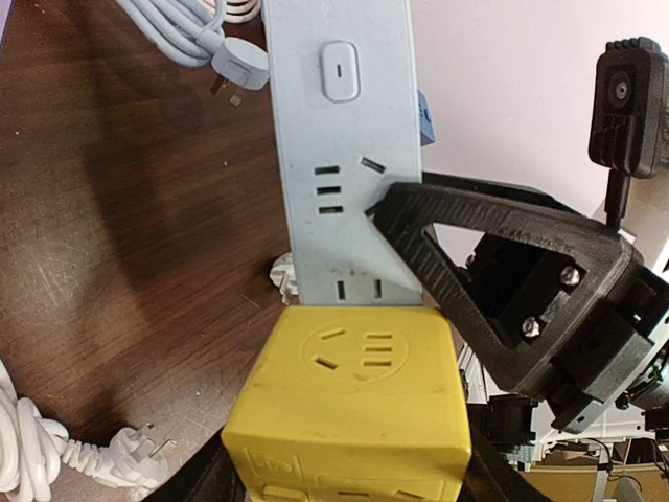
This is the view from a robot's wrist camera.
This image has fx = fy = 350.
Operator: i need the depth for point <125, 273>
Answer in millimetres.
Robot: 177 mm.
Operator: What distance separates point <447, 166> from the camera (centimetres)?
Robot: 56.1 cm.
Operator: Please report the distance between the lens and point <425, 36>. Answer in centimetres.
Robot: 48.4 cm.
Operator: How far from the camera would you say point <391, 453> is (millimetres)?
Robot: 66 mm.
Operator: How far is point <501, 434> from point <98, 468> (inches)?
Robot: 18.5 in.
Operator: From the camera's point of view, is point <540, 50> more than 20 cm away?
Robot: Yes.
